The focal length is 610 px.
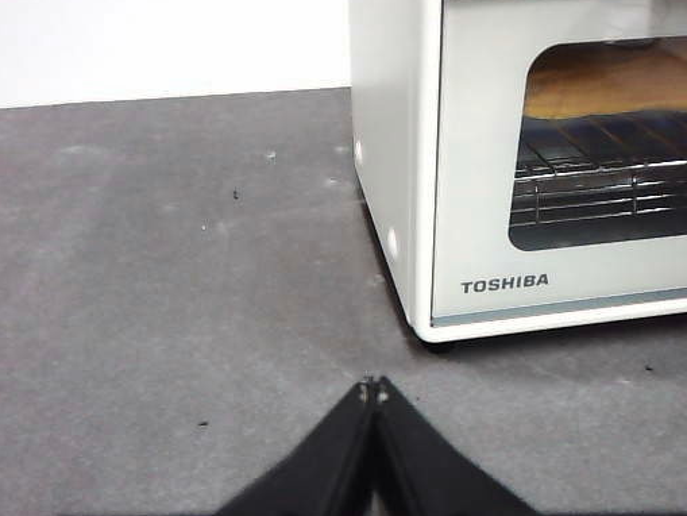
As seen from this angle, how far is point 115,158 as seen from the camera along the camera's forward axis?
549 millimetres

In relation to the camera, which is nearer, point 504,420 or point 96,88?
point 504,420

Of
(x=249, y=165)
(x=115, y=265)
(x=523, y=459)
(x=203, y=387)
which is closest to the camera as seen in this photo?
(x=523, y=459)

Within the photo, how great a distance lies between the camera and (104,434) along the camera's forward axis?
0.902ft

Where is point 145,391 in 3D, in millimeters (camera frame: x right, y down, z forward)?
(-94, 64, 296)

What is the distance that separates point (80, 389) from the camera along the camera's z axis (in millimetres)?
299

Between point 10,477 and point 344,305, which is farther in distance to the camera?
point 344,305

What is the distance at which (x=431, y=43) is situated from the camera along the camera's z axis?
21.5cm

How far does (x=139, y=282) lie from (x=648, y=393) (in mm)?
286

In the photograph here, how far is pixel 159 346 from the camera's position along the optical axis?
32.4 cm

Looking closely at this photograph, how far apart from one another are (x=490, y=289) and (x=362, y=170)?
16.1 centimetres

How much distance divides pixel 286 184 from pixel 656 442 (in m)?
0.324

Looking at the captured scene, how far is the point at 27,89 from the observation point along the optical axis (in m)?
0.688

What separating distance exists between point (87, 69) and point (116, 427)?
20.46 inches

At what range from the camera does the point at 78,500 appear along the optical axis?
0.809ft

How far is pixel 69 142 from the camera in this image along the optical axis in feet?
1.932

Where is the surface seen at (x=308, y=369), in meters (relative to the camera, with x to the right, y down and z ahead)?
(-0.017, 0.056, 0.305)

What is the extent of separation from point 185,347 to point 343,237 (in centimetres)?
13.7

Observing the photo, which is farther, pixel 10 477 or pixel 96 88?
pixel 96 88

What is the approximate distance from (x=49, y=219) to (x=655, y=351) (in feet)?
1.325

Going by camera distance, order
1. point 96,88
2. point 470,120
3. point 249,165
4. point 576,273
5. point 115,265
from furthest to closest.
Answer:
point 96,88, point 249,165, point 115,265, point 576,273, point 470,120

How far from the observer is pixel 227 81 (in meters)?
0.700

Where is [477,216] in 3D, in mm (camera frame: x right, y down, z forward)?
(56, -17, 253)
